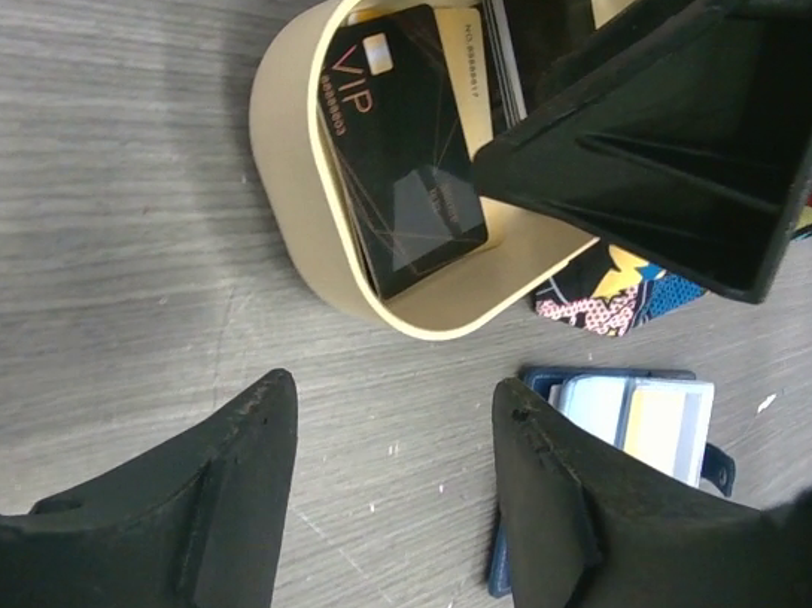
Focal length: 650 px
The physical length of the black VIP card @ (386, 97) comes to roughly 83 mm.
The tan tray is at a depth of 214 mm.
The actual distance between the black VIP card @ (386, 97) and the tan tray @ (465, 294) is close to 68 mm.
